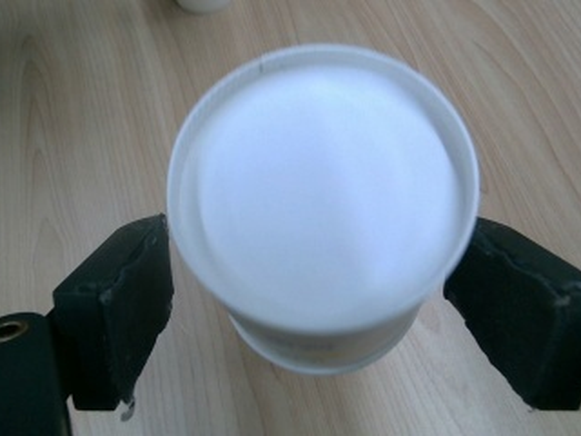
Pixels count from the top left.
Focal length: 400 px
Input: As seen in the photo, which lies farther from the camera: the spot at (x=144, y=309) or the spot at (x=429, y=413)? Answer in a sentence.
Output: Out of the spot at (x=144, y=309) and the spot at (x=429, y=413), the one further from the camera is the spot at (x=429, y=413).
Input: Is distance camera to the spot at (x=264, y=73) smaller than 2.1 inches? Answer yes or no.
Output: no
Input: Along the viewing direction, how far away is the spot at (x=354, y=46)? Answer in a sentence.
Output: Along the camera's viewing axis, the spot at (x=354, y=46) is 11.5 inches out.
